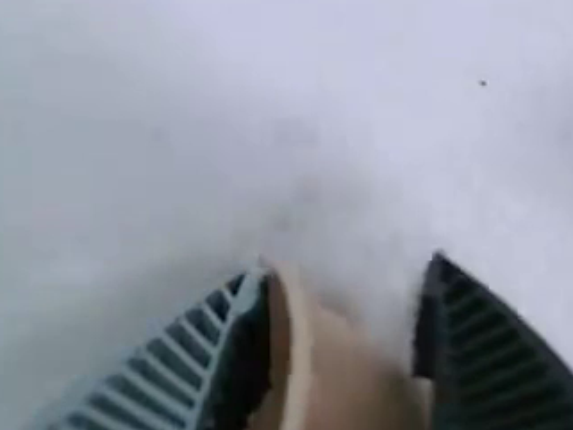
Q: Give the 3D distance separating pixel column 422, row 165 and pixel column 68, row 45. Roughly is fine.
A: around 6 centimetres
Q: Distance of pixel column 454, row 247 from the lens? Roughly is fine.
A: around 14 centimetres
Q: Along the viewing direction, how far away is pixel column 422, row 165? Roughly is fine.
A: around 13 centimetres
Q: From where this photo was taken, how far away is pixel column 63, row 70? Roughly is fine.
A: around 13 centimetres
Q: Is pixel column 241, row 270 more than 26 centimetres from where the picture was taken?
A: no
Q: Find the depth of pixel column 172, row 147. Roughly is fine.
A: around 13 centimetres
